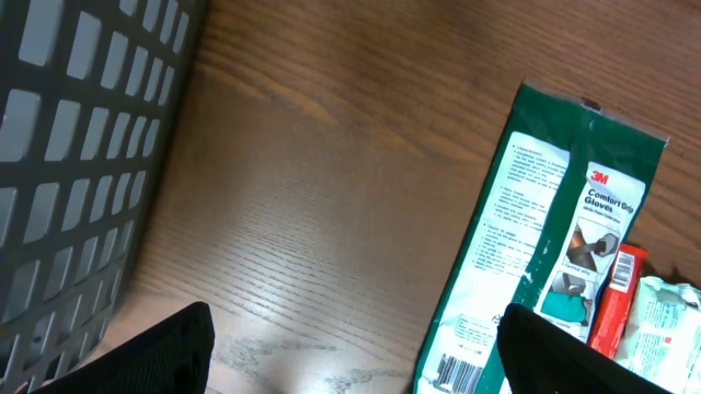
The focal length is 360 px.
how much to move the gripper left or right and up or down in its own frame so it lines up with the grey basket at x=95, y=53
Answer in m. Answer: 0.110 meters to the left / 0.061 meters up
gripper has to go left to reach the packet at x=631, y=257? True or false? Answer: False
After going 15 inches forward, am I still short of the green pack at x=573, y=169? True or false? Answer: False
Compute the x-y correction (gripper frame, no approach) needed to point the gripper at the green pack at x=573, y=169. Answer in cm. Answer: 18.1 centimeters to the right / 3.5 centimeters down
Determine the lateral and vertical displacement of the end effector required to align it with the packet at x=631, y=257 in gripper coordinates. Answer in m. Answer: 0.241 meters to the right / 0.109 meters down
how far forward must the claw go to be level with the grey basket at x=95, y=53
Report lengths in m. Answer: 0.093 meters
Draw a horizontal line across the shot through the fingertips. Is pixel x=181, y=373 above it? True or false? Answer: False
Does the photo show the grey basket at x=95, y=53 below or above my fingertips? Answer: Above
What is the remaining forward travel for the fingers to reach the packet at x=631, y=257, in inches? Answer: 7.1 inches
